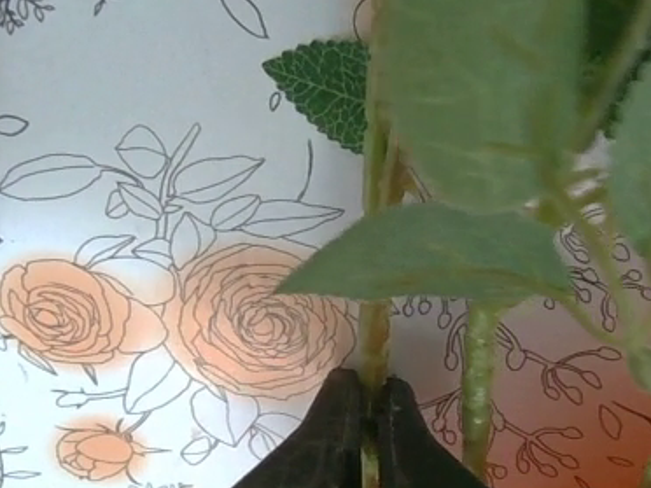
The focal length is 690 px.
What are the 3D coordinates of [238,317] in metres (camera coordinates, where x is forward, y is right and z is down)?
(0.143, -0.018, 0.015)

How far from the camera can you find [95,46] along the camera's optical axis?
12.0 cm

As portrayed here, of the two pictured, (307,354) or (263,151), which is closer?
(263,151)

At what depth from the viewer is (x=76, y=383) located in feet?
0.506

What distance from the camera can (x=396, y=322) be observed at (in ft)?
0.463

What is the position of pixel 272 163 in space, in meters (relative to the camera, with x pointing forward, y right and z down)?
(0.127, -0.010, -0.014)

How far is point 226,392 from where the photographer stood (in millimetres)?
153

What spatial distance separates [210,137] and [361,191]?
0.029m

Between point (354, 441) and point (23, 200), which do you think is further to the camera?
point (23, 200)

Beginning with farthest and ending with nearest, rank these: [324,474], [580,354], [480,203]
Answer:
[580,354]
[480,203]
[324,474]

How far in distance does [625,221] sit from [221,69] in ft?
0.249

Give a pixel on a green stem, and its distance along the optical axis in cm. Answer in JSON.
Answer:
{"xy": [375, 340], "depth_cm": 14.2}

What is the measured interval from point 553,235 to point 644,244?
17mm

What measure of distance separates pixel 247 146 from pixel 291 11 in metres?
0.024

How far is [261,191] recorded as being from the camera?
0.425 feet

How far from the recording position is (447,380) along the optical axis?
147 mm

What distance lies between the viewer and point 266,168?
128mm

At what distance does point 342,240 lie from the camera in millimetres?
129
